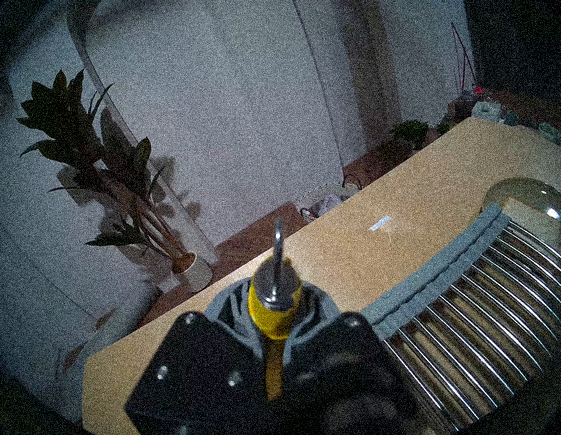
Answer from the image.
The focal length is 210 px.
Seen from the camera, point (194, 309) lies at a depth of 37.7 cm.
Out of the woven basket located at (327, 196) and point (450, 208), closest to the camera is point (450, 208).
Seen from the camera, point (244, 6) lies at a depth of 105.6 cm.
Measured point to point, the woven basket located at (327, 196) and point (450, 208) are 97.3 cm apart.
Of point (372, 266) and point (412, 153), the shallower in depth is point (372, 266).
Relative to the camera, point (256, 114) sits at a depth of 153.6 cm.
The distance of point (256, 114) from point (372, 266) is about 150.3 cm.
